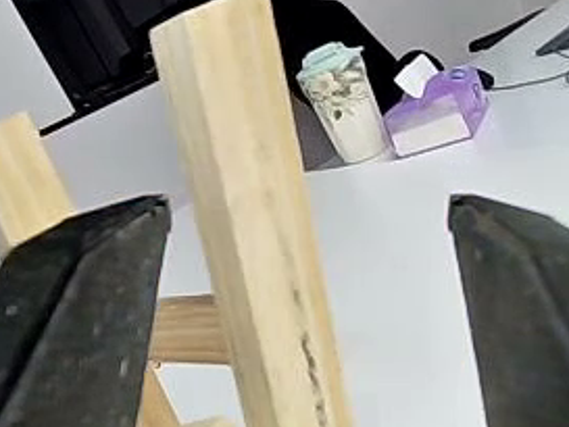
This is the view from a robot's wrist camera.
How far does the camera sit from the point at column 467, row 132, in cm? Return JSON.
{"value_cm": 70.6}
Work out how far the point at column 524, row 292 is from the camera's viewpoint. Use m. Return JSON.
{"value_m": 0.072}
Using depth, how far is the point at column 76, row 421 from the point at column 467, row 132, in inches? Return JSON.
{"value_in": 26.9}
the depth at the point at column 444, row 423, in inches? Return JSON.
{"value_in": 12.8}
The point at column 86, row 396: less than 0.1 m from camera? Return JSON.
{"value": true}
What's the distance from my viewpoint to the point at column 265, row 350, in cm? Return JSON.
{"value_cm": 20.5}
